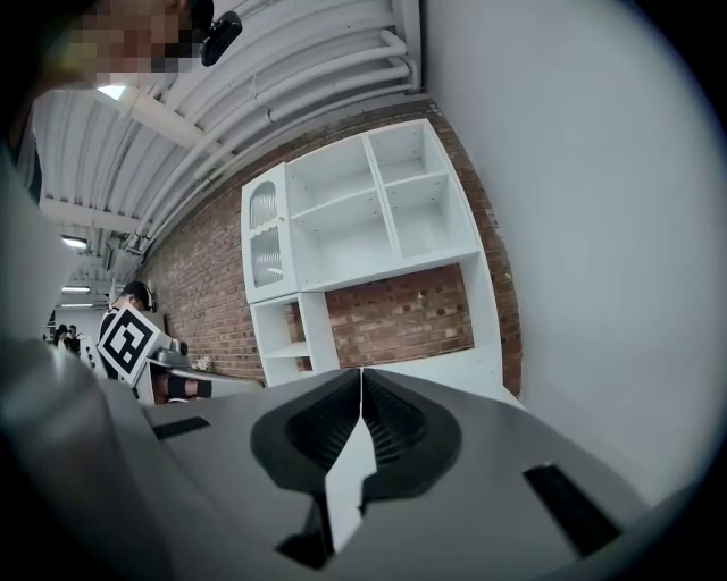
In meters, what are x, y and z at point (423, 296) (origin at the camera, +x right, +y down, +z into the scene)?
(0.299, 0.036, 0.848)

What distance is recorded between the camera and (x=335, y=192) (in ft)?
2.86

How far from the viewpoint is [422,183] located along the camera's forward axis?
0.59 m

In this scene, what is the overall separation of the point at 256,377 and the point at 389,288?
115.4cm

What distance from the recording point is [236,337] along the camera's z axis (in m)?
1.11

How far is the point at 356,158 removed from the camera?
29.04 inches

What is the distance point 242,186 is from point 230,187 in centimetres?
20.0

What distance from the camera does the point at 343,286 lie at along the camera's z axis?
0.77 m

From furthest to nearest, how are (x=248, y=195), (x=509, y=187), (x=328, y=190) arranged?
(x=328, y=190)
(x=248, y=195)
(x=509, y=187)

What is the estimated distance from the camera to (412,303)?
0.86 metres

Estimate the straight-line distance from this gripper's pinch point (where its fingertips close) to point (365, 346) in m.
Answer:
0.84

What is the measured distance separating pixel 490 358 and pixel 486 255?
52.3 cm

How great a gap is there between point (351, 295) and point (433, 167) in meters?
0.76

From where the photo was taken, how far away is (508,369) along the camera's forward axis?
2.415 ft

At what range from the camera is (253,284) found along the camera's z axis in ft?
2.27

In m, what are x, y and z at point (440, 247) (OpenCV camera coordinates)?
(0.358, -0.199, 0.762)

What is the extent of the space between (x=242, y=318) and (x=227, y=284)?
0.31m

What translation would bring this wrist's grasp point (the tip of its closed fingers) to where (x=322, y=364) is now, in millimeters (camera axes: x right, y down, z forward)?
(-173, 264, 571)

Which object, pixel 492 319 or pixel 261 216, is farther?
pixel 261 216

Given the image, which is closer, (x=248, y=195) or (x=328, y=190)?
(x=248, y=195)

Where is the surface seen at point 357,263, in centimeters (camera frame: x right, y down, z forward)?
(-3.7, -12.9, 84.0)

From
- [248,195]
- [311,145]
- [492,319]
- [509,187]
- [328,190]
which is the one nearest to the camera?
[492,319]

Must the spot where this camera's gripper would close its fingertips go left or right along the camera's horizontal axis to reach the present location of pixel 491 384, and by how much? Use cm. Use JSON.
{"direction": "right", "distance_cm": 48.7}

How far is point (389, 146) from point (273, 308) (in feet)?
3.24

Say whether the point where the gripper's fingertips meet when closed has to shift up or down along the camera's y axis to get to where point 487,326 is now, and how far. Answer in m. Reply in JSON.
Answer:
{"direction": "down", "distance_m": 0.084}

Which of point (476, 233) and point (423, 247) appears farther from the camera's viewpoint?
point (423, 247)

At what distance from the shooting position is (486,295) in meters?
0.53
